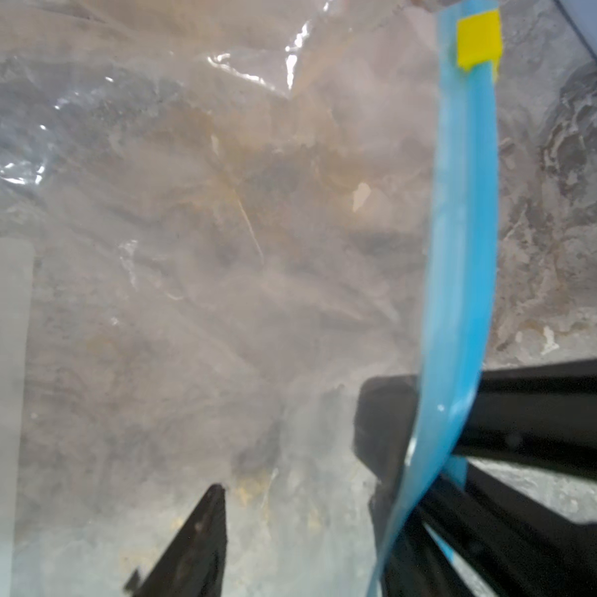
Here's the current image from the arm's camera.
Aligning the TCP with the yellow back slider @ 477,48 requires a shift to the right.
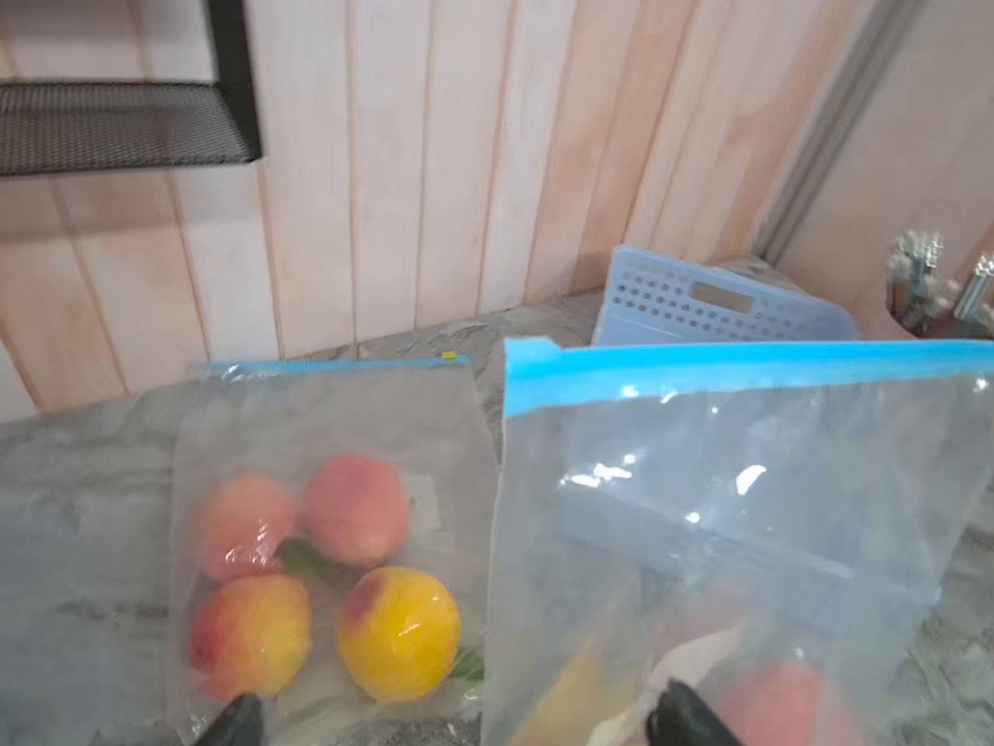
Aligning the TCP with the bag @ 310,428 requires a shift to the left.
